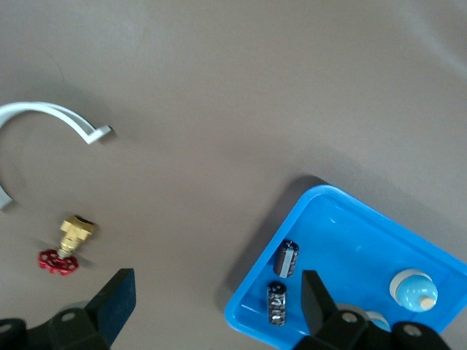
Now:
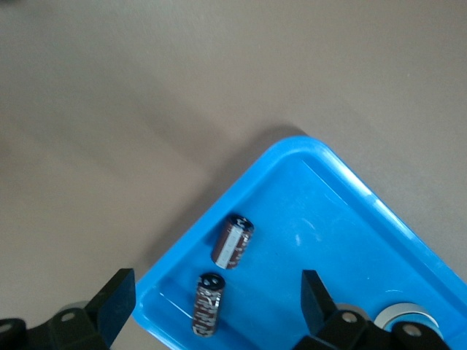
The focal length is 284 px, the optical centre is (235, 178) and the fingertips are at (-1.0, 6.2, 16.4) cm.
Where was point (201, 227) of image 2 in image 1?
[266, 255]
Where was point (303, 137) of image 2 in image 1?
[322, 185]
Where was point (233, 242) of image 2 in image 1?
[288, 259]
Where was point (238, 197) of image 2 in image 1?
[287, 230]
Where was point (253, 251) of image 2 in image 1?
[300, 262]
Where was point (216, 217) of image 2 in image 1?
[275, 245]
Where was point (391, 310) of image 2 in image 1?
[400, 276]
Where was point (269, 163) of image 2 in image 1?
[303, 205]
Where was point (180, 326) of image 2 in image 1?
[261, 323]
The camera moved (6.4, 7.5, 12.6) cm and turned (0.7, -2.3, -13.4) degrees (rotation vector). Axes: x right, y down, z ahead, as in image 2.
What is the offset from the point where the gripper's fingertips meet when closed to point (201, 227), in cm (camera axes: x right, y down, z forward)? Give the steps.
Same point in image 1: (266, 255)
Lens distortion: small
Corrected for the turn = (266, 255) rotated by (-0.7, 2.3, 13.4) degrees = (258, 265)
Parallax in x = 258 - 201 = 57 px
Pixels from centre = 258 - 235 = 23 px
Depth = (focal length * move right - pixels from centre * move ahead) / parallax = (284 * 6.4 - 23 * 12.6) / 57 = (1817.6 - 289.8) / 57 = 1527.8 / 57 = 26.8 cm
Right of the camera = (x - centre x) * depth / focal length = (201 - 235) * 26.8 / 284 = -3.2 cm
Down from the camera = (y - centre y) * depth / focal length = (227 - 178) * 26.8 / 284 = 4.6 cm
From the fingertips = (right, down, depth) - fingertips = (-3.2, 4.6, 26.8) - (-1.0, 6.2, 16.4) = (-2.2, -1.6, 10.4) cm
Is that point where the fingertips would close? no
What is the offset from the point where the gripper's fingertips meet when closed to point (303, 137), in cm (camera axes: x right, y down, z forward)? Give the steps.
Same point in image 1: (322, 185)
Lens distortion: small
Corrected for the turn = (322, 185) rotated by (-0.7, 2.3, 13.4) degrees = (330, 210)
Parallax in y = 210 - 137 = 73 px
Pixels from centre = 210 - 178 = 32 px
Depth = (focal length * move down - pixels from centre * move ahead) / parallax = (284 * 7.5 - 32 * 12.6) / 73 = (2130 - 403.2) / 73 = 1726.8 / 73 = 23.7 cm
Right of the camera = (x - centre x) * depth / focal length = (303 - 235) * 23.7 / 284 = 5.7 cm
Down from the camera = (y - centre y) * depth / focal length = (137 - 178) * 23.7 / 284 = -3.4 cm
From the fingertips = (right, down, depth) - fingertips = (5.7, -3.4, 23.7) - (-1.0, 6.2, 16.4) = (6.7, -9.6, 7.3) cm
Is that point where the fingertips would close? no
